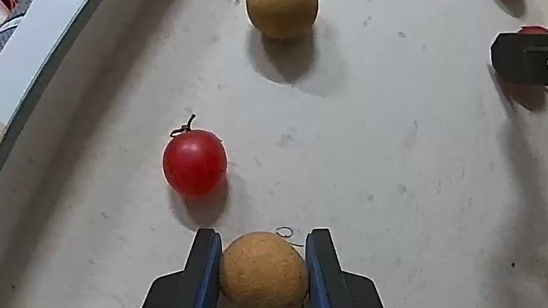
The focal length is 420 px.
Prompt: check: width of the red cherry tomato seen at (x=193, y=163) < 0.9 centimetres?
Response: No

Prompt: Which one is more in the foreground, the red cherry tomato seen at (x=193, y=163) or the white tray seen at (x=432, y=146)?
Response: red cherry tomato

Prompt: What distance separates the tan longan seen at (x=263, y=274) from the camera? [cm] Digits only.
Response: 11

